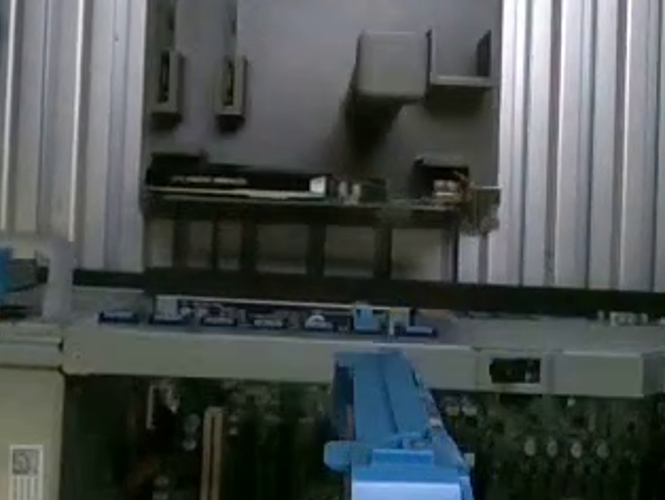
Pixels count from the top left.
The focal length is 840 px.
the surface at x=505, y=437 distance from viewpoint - 47.7 centimeters
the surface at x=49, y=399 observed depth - 32.2 centimeters
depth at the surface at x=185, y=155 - 44.1 centimeters
